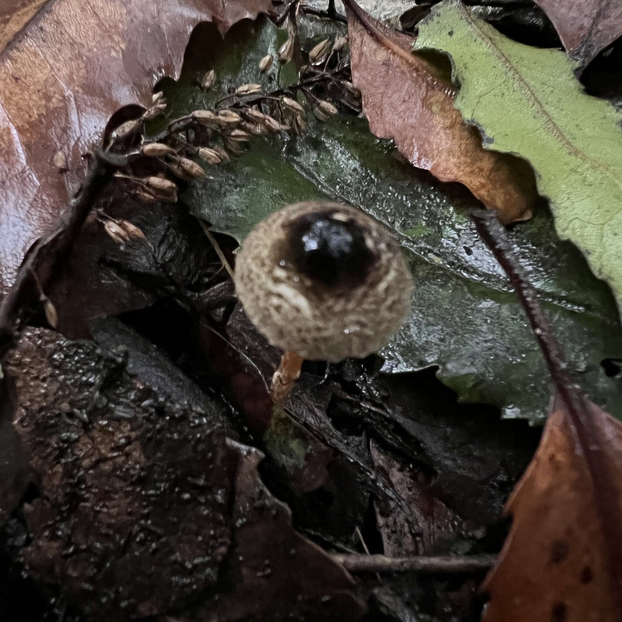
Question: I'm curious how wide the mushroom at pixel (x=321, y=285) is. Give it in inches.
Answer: About 0.8 in.

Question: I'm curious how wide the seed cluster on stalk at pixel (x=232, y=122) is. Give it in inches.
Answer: About 0.5 in.

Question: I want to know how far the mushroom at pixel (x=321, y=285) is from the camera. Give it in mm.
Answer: About 75 mm.

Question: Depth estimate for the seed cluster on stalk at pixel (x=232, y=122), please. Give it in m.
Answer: About 0.099 m.

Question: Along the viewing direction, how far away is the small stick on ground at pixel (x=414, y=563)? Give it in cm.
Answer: About 8.5 cm.

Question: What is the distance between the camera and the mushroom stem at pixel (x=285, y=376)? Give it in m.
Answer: About 0.091 m.

